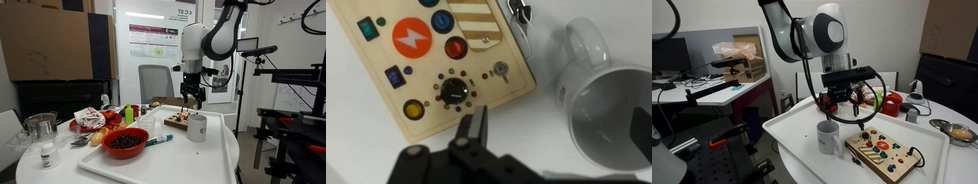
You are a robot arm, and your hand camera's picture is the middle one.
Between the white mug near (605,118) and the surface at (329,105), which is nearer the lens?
the white mug near (605,118)
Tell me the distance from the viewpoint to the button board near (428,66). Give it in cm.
26.9 centimeters
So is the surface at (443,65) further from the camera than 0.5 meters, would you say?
nope
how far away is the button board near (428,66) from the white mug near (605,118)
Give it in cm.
18.9 centimeters
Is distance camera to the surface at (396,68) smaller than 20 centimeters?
nope
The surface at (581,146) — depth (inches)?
8.2 inches
